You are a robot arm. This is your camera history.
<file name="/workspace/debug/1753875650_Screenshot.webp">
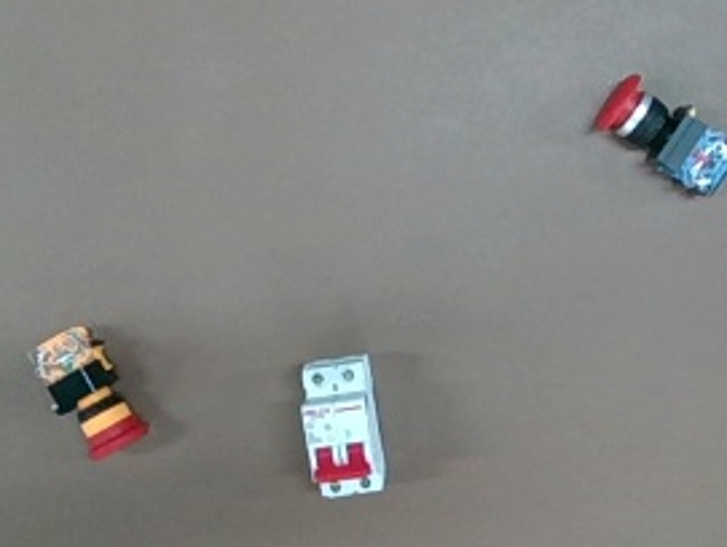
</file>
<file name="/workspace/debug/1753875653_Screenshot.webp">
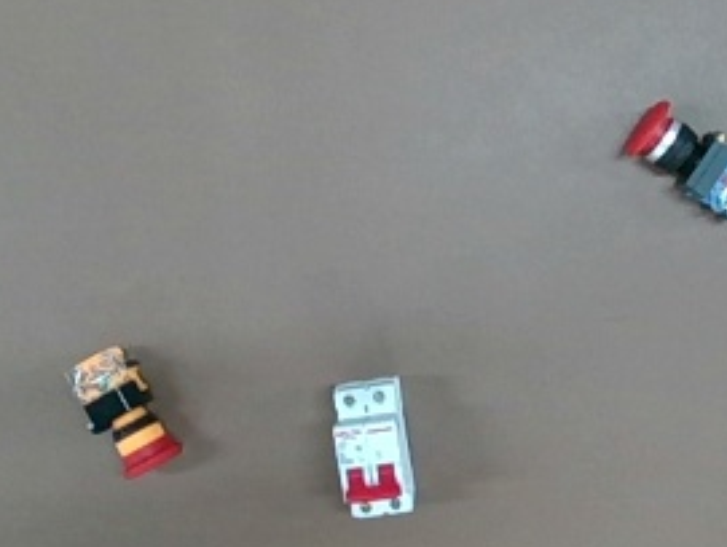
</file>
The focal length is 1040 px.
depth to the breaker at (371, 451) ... 58.2 cm
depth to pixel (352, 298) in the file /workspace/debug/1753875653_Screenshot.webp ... 63.7 cm
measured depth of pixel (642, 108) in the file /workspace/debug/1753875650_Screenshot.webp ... 57.4 cm
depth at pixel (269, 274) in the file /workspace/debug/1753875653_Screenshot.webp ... 64.1 cm
